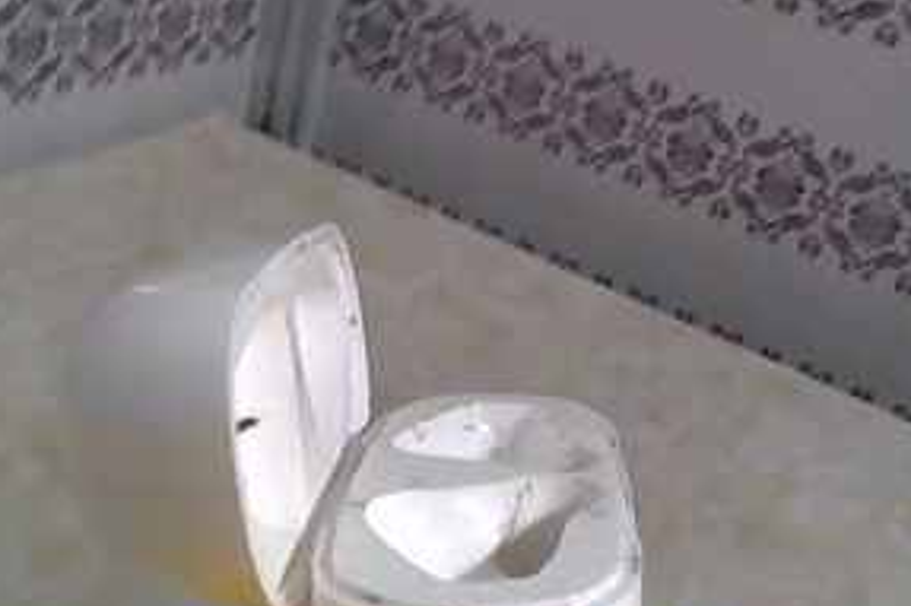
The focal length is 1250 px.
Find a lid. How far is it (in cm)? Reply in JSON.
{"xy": [217, 385], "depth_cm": 7.0}
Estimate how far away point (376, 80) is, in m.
0.87
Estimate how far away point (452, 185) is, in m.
0.86
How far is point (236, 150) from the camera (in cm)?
80.6
